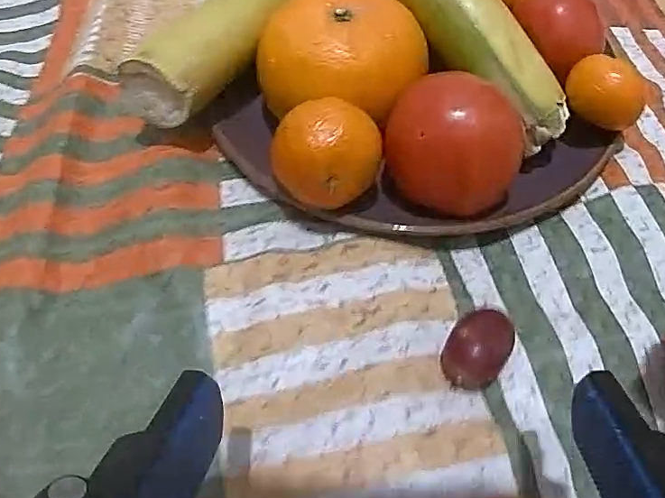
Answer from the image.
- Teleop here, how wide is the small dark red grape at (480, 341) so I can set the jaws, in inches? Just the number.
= 0.7
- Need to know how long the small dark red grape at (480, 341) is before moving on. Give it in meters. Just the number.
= 0.027
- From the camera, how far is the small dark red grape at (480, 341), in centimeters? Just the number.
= 16.2
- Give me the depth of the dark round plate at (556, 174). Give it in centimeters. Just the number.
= 21.4
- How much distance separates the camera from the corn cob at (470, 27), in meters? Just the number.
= 0.203
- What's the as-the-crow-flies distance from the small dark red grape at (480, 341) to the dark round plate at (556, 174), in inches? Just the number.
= 3.3
